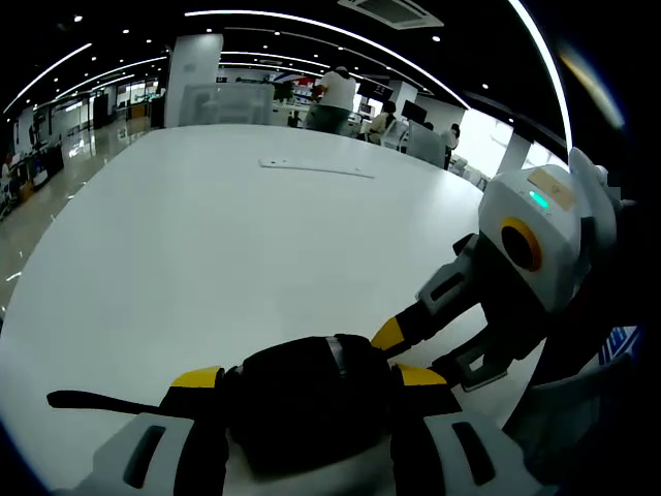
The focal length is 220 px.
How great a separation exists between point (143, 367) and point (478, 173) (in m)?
5.906

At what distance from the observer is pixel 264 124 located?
91.2cm

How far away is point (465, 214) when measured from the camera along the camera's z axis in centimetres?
61.1

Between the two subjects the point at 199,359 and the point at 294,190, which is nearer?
the point at 199,359

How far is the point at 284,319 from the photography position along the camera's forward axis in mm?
186

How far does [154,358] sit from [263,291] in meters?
0.119

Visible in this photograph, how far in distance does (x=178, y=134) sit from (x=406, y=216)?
0.813m

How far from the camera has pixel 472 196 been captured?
966 mm

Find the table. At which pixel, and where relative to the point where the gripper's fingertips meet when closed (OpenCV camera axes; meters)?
(269, 227), offset (-0.067, -0.104, 0.163)

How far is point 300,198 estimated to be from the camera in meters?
0.358

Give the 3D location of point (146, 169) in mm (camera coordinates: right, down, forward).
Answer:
(-380, -206, 342)

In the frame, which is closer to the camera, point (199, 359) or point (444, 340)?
point (199, 359)

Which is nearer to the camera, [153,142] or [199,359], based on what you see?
[199,359]

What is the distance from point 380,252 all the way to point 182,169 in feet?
1.368

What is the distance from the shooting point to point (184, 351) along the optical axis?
13.8cm

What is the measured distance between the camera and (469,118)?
381.2 cm

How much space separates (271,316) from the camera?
0.185 meters

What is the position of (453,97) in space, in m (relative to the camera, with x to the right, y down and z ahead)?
(3.768, -4.570, 3.849)
